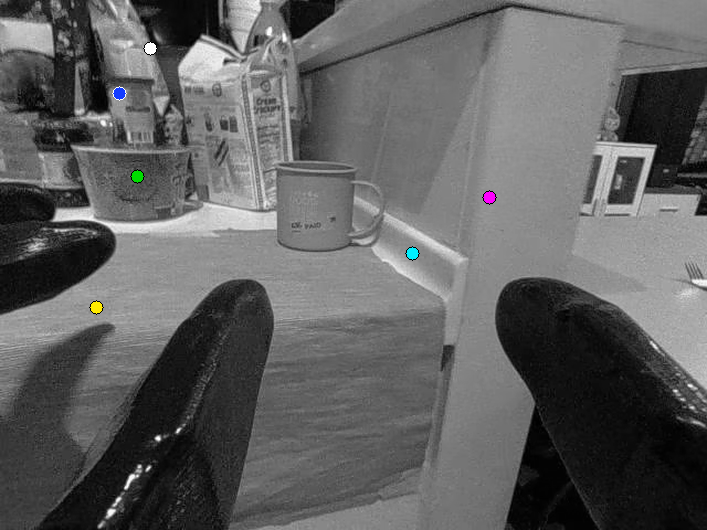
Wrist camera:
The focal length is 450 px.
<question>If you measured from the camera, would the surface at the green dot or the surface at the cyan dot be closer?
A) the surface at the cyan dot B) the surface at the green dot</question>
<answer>A)</answer>
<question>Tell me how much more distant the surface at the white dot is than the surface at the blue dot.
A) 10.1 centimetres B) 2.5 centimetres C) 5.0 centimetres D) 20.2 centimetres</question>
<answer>A)</answer>
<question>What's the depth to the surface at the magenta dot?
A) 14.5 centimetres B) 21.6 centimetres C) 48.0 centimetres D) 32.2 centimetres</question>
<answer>D)</answer>
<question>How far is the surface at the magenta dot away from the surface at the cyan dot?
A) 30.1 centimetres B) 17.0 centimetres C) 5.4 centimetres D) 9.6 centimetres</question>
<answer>D)</answer>
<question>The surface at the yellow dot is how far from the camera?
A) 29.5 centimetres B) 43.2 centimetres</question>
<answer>A)</answer>
